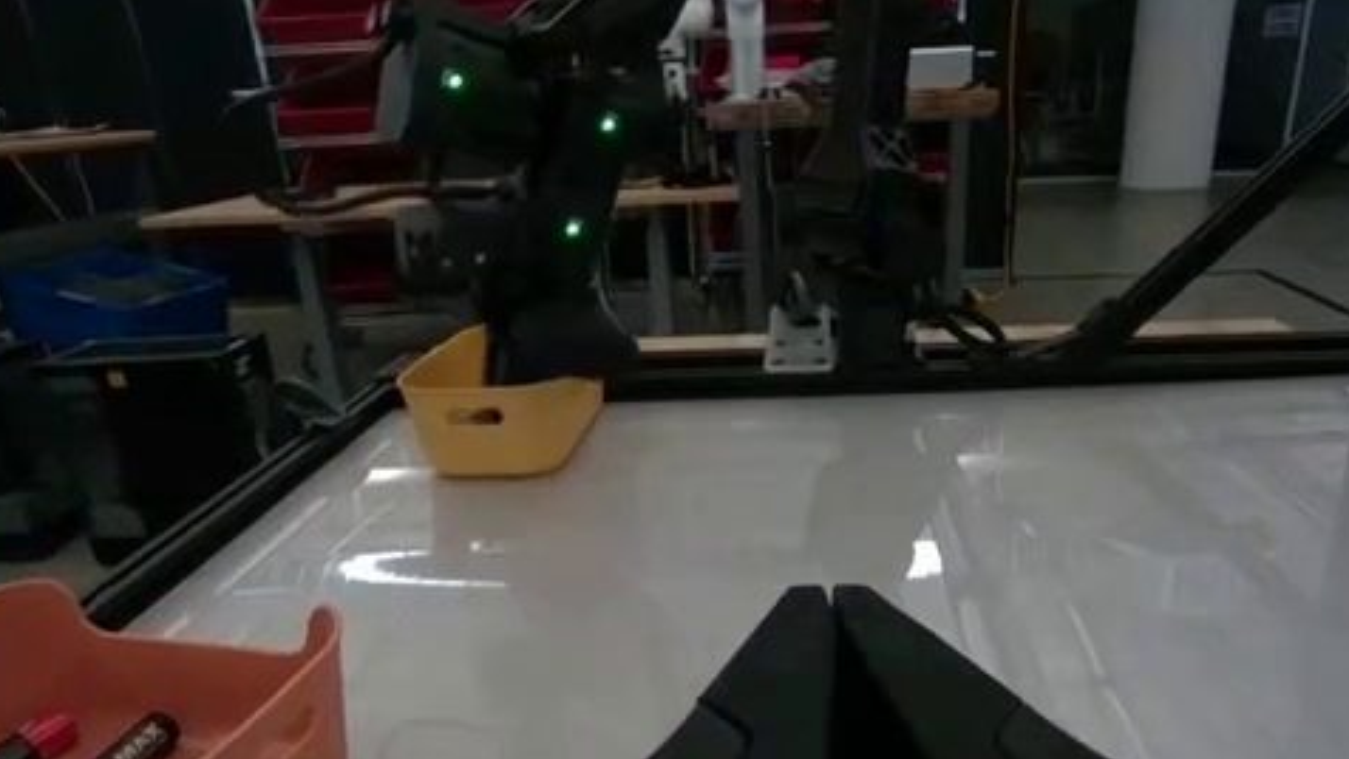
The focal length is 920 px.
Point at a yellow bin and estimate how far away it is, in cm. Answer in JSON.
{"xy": [494, 431], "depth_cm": 53.6}
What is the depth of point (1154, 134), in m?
5.18
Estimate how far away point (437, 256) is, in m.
0.47
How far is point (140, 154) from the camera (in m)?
3.56
